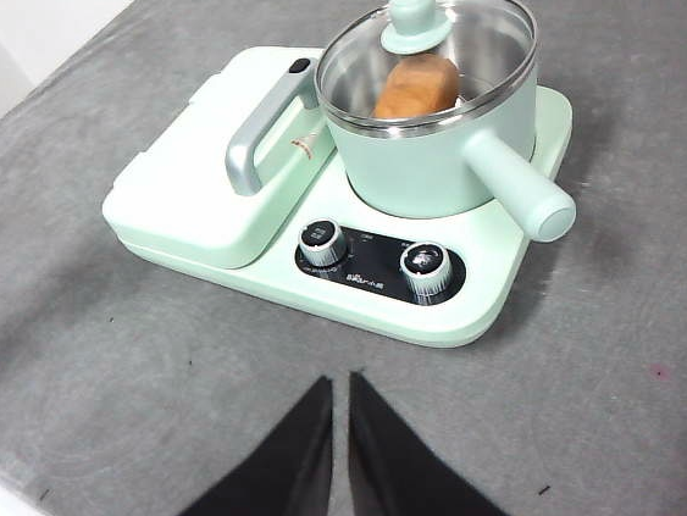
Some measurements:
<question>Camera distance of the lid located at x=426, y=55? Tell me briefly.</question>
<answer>I'd estimate 0.378 meters.</answer>
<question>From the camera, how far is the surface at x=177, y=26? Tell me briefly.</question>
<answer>0.873 meters or so.</answer>
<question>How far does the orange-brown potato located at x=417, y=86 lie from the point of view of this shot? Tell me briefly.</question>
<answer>The depth is 0.380 meters.</answer>
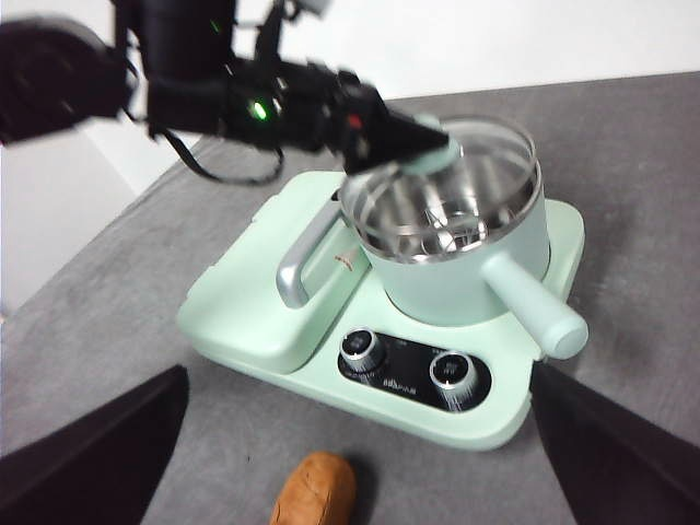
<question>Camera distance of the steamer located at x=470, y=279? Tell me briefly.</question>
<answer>I'd estimate 0.366 meters.</answer>
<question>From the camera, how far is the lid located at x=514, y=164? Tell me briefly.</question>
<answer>0.396 meters or so.</answer>
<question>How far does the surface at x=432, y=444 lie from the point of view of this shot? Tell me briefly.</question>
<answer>The depth is 0.405 meters.</answer>
